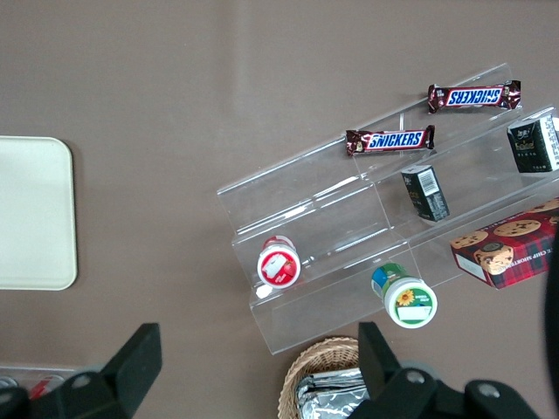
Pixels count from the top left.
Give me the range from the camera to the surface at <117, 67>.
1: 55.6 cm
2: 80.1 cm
1: 55.6 cm
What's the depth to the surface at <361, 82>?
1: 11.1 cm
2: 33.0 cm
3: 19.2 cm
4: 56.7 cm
4: 56.7 cm
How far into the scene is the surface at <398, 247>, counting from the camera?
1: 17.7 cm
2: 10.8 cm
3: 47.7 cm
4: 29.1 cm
3: 47.7 cm
